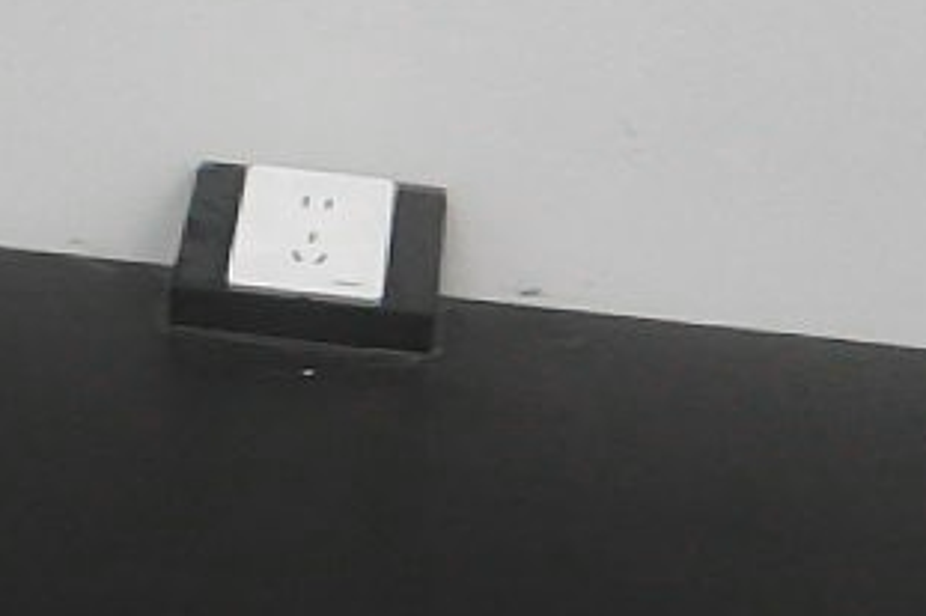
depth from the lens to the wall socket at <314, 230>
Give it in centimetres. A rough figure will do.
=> 81 centimetres
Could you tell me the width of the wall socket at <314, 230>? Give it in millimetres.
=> 85 millimetres
